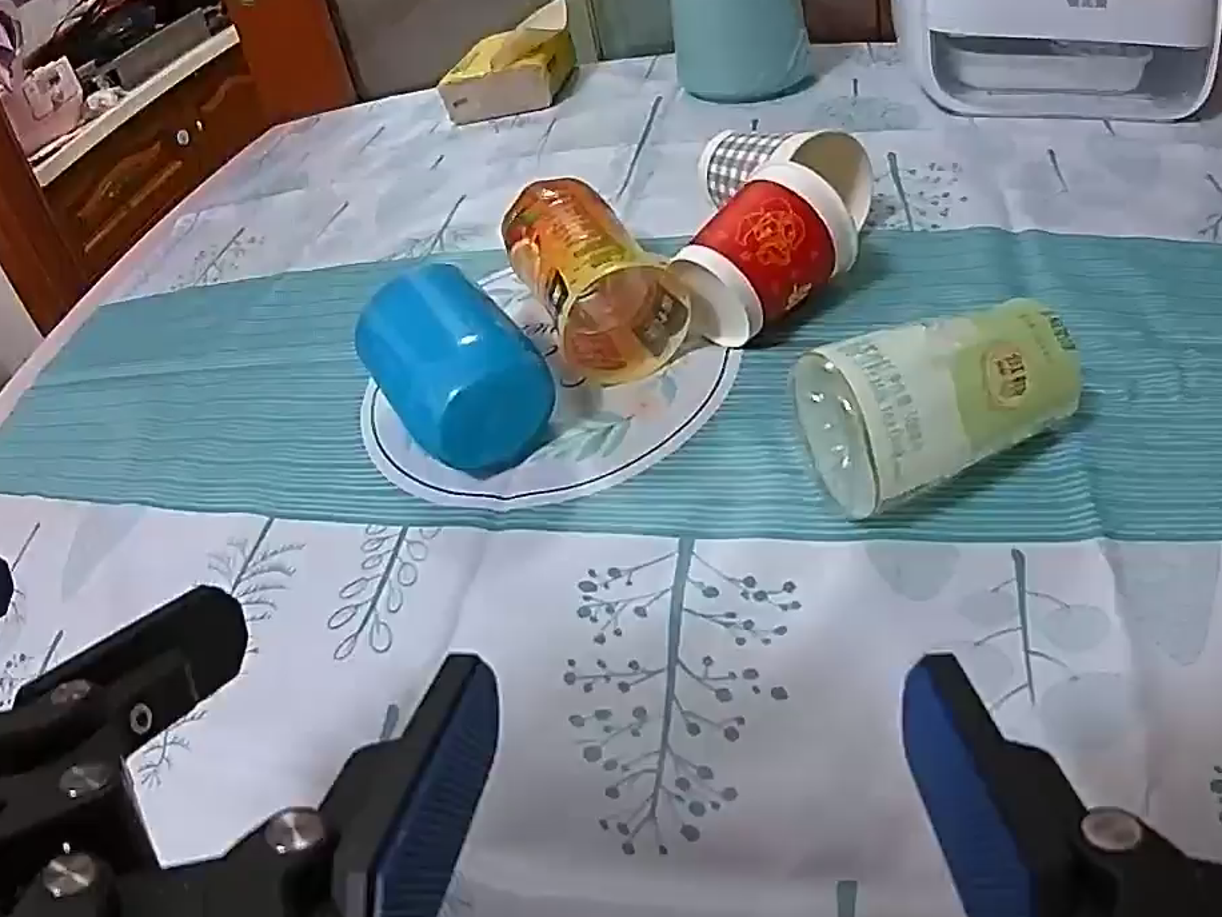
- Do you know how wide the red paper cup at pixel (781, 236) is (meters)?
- 0.059 meters
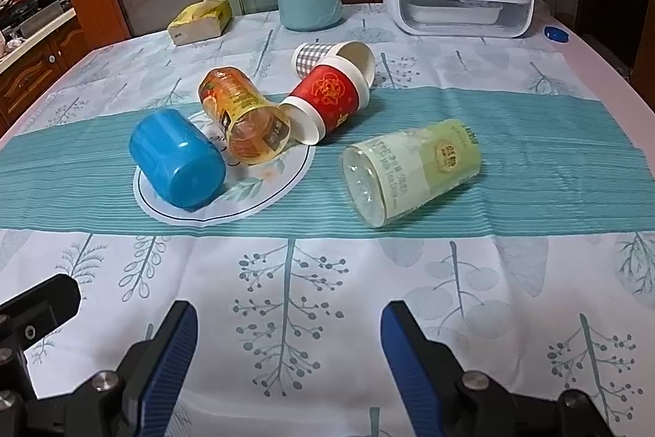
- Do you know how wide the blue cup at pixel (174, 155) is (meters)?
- 0.067 meters
